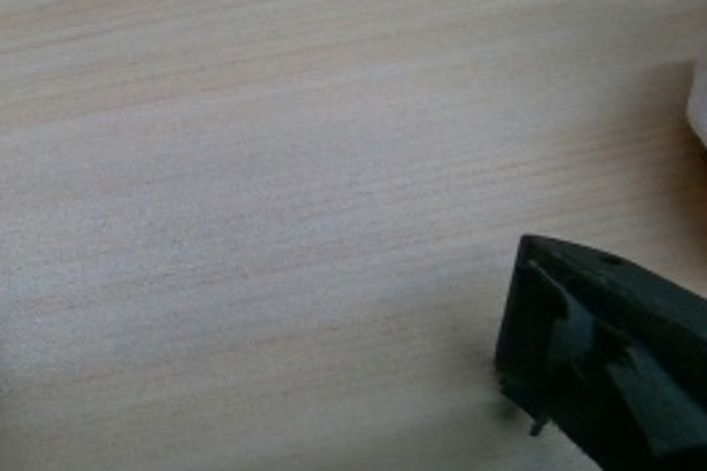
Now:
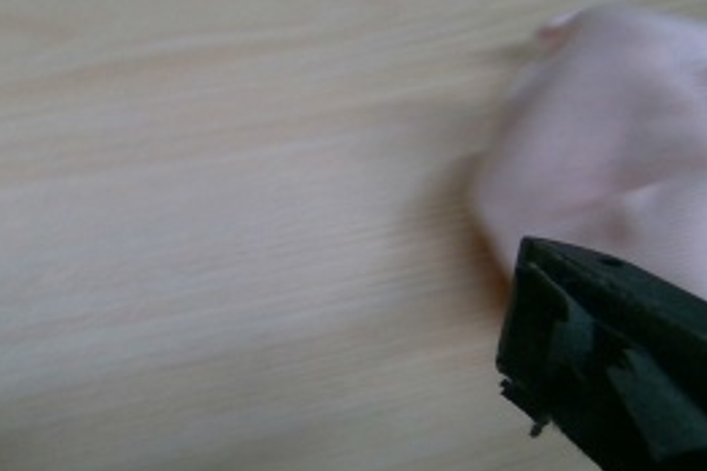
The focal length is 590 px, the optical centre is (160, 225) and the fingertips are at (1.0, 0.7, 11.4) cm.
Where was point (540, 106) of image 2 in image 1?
out of view
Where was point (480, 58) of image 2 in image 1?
out of view
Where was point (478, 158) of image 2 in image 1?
[685, 67]
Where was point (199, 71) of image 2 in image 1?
out of view
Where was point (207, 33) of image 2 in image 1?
out of view
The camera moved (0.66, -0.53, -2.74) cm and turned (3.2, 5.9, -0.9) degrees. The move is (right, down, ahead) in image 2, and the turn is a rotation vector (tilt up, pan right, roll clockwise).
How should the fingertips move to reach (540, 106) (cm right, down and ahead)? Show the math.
Match in image 1: out of view, so can't triangulate
Depth by eye ~ 12.4 cm
Right of the camera = (x - centre x) * depth / focal length = (540 - 160) * 12.4 / 590 = 8.0 cm
Down from the camera = (y - centre y) * depth / focal length = (106 - 225) * 12.4 / 590 = -2.5 cm
Offset = (right, down, depth) - fingertips = (8.0, -2.5, 12.4) - (1.0, 0.7, 11.4) = (7.0, -3.2, 1.0) cm
Between the fingers? no
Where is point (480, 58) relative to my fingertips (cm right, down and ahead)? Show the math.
Match in image 1: out of view, so can't triangulate
Depth by eye ~ 18.4 cm
Right of the camera ~ 10.1 cm
Down from the camera ~ -5.3 cm
Offset = (right, down, depth) - fingertips = (10.1, -5.3, 18.4) - (1.0, 0.7, 11.4) = (9.1, -6.0, 7.0) cm
Between the fingers? no
